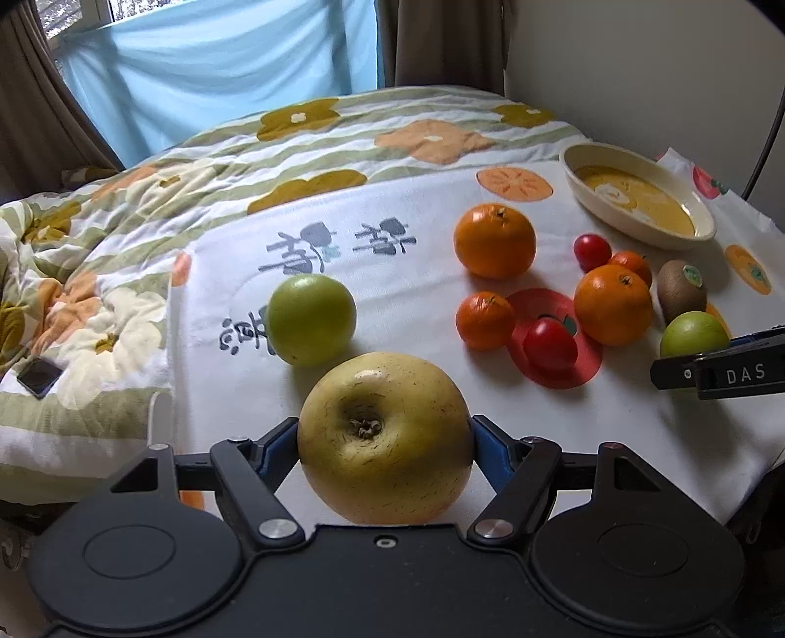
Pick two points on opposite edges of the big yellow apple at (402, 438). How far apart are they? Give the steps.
Actual span: about 6.2 cm
Opposite edges: (298, 438), (472, 438)
Span in pixels = 472 - 298 = 174 px
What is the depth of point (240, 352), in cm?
23.9
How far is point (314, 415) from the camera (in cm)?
12.6
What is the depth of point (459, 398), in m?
0.13
